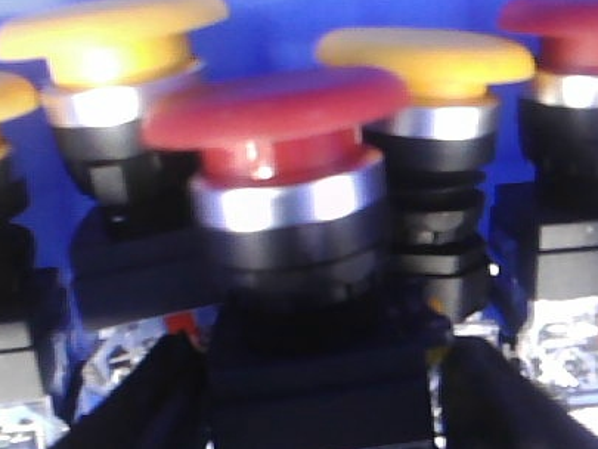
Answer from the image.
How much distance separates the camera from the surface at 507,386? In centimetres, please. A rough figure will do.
The depth is 9 centimetres.
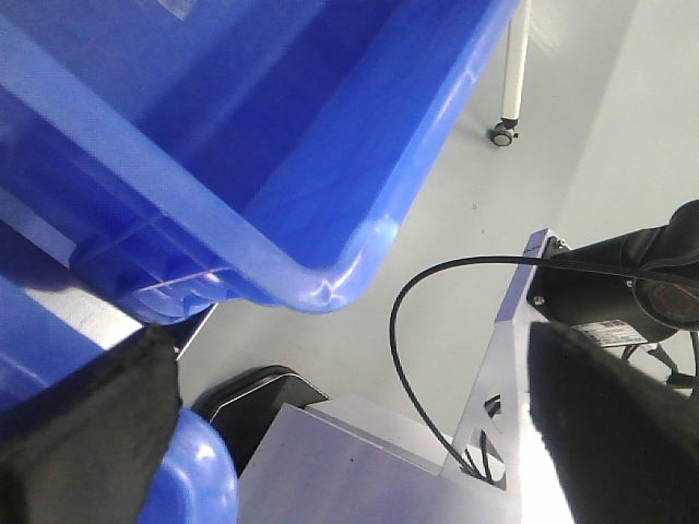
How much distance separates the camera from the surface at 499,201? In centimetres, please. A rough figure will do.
The depth is 165 centimetres.
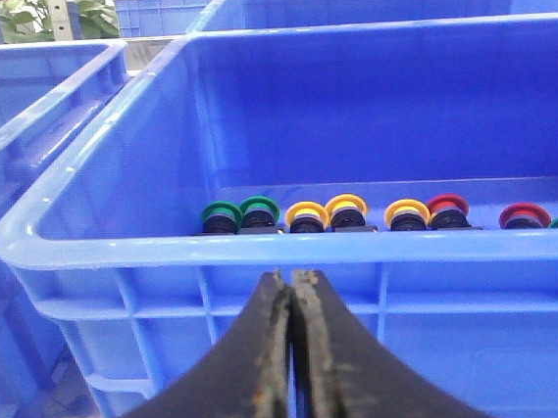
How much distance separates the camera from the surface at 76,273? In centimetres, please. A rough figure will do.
The depth is 18 centimetres.
